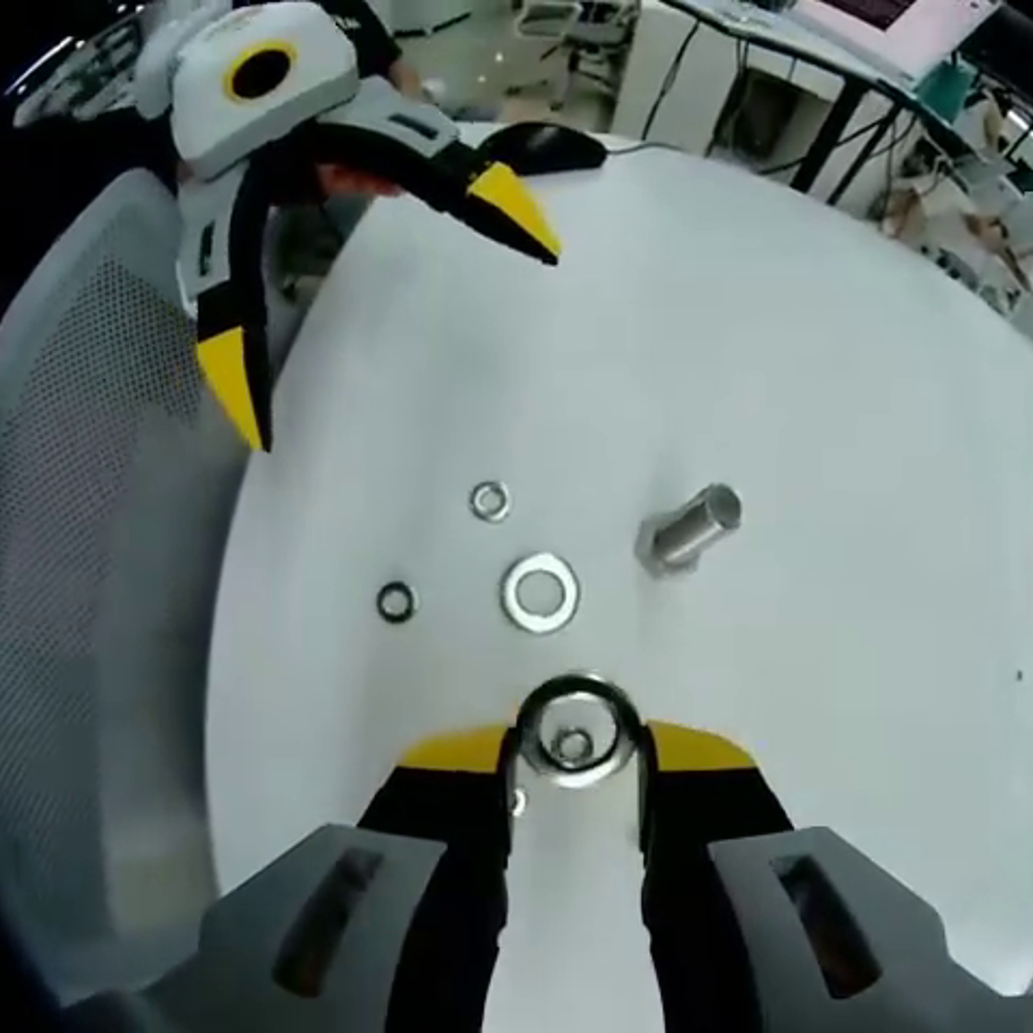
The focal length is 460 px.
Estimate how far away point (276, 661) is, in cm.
18.8
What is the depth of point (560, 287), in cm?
26.0
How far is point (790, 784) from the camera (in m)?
0.199
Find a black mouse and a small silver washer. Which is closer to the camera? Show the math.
Black mouse: at (534, 149), depth ≈ 27.4 cm
Small silver washer: at (549, 564), depth ≈ 21.5 cm
Compare the depths: 21.5 < 27.4
Closer: small silver washer
